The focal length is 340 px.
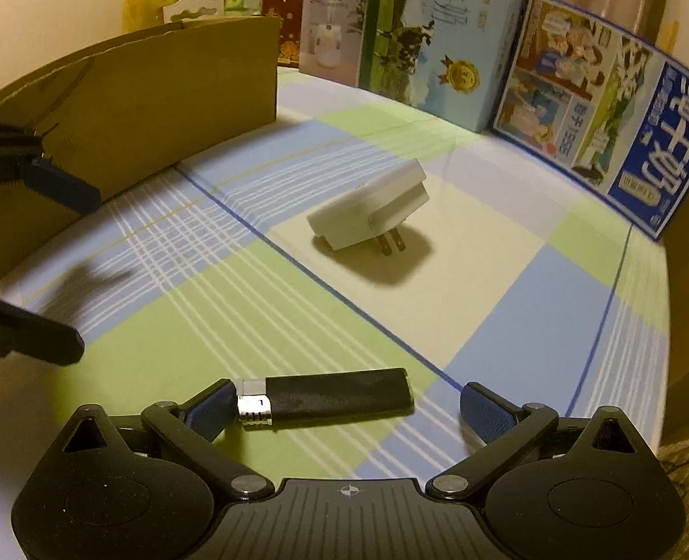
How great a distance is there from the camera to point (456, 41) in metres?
0.341

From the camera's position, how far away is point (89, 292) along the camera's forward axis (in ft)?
0.591

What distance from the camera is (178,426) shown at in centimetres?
7.6

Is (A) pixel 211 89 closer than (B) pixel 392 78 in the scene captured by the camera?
Yes

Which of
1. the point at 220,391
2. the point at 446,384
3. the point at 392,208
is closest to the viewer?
the point at 220,391

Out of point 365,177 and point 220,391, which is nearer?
point 220,391

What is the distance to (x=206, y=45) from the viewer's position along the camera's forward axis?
9.30 inches

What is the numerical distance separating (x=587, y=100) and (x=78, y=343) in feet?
1.627

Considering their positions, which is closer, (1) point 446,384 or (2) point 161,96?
(1) point 446,384

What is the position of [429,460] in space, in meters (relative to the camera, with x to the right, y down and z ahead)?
(0.038, 0.080, 0.135)

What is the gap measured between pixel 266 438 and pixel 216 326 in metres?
0.067

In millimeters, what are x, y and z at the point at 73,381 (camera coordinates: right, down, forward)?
(-149, 52, 138)

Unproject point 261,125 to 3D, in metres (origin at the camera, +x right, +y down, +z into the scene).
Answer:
(-0.093, -0.174, 0.352)

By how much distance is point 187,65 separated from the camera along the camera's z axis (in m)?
0.235

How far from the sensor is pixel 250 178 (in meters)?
0.275

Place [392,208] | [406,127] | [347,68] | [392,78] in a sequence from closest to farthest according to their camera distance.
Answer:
[392,208], [406,127], [392,78], [347,68]

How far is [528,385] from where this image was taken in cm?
16.4

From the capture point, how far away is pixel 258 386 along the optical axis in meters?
0.148

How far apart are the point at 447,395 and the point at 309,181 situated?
200 mm

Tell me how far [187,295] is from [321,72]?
0.482 m

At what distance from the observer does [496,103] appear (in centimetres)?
38.6

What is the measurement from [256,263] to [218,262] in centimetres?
2.5

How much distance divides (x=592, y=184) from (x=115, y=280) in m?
0.500
